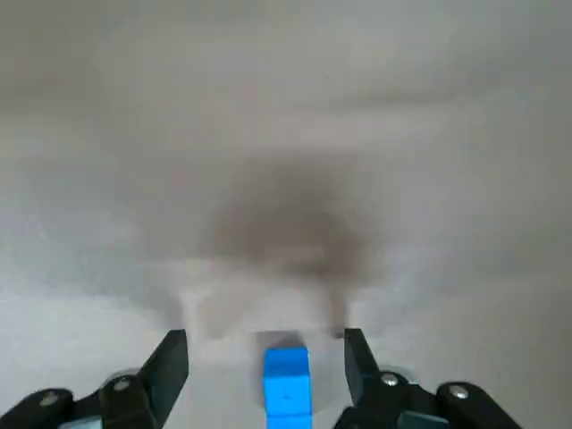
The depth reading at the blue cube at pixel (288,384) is 14.2 centimetres.
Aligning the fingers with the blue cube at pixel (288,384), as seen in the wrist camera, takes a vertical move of 1.3 centimetres down.
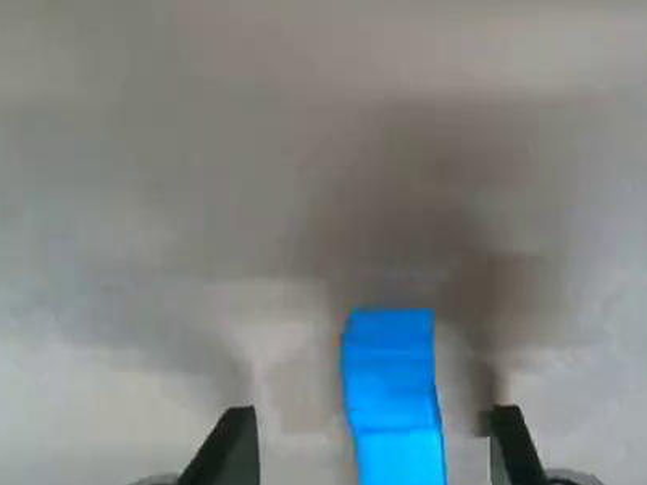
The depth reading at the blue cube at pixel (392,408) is 12.7 centimetres.
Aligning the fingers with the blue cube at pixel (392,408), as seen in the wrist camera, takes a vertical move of 1.7 centimetres up.
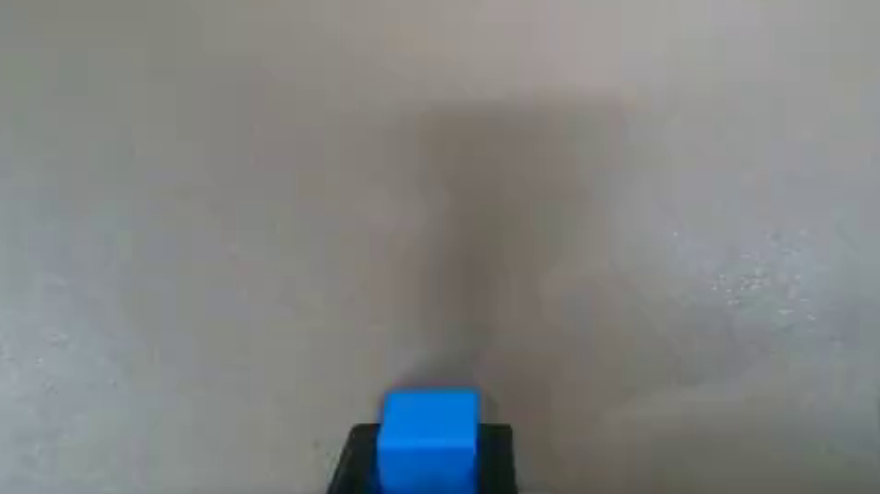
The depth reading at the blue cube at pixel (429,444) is 13.3 centimetres.
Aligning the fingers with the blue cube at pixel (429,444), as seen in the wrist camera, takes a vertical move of 1.3 centimetres up.
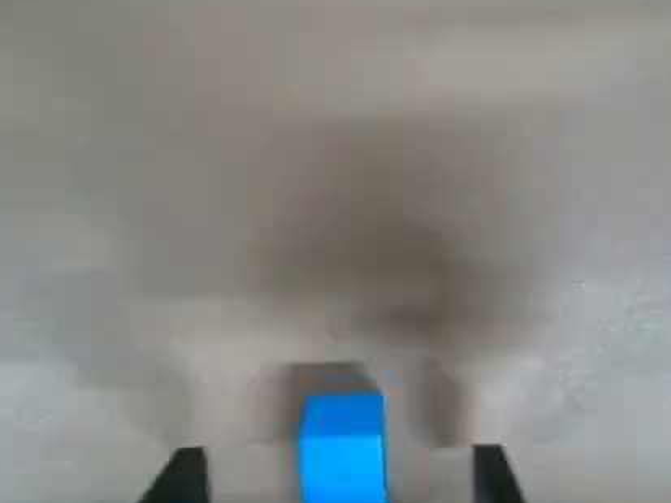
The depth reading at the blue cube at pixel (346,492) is 13.8 centimetres.
